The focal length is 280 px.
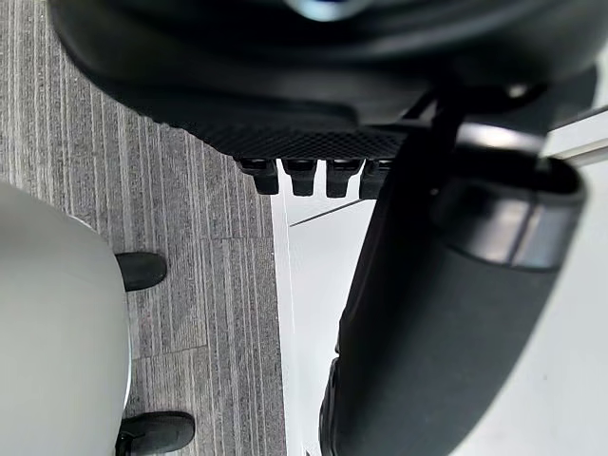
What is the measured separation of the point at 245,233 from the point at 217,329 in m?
0.206

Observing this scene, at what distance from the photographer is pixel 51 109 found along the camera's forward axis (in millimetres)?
479

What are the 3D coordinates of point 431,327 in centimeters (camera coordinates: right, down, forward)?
(2.0, 1.5, 5.1)

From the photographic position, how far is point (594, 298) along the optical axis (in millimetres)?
158

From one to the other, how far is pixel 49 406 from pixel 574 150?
0.294 meters

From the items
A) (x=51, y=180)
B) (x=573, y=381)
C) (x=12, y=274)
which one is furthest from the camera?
(x=51, y=180)

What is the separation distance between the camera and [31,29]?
1.538 ft

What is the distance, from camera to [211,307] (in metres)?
0.576

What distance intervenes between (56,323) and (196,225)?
45.7 centimetres

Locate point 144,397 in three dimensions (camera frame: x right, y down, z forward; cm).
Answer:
(-31.8, 28.5, 51.7)

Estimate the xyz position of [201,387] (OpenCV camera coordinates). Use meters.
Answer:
(-0.230, 0.287, 0.560)

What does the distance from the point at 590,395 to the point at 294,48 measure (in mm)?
230

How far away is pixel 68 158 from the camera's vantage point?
1.598 ft

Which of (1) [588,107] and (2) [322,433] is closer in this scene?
(1) [588,107]

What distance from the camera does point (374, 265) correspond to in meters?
0.057

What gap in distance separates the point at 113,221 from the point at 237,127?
1.864ft

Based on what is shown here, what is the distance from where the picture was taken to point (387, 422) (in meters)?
0.061

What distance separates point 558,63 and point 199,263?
1.965ft

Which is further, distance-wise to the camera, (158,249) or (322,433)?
(158,249)

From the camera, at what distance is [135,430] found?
491mm

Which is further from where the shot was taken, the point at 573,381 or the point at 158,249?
the point at 158,249

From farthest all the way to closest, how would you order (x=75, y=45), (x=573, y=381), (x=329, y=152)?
1. (x=573, y=381)
2. (x=329, y=152)
3. (x=75, y=45)

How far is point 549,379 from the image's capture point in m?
0.178
